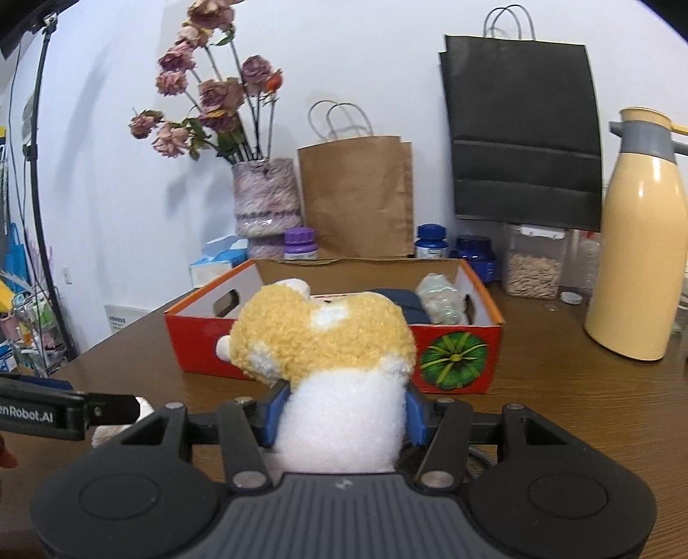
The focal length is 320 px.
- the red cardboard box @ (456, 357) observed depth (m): 0.254
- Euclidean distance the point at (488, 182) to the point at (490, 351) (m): 0.307
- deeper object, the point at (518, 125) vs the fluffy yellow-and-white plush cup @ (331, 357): point at (518, 125)
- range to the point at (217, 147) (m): 0.527
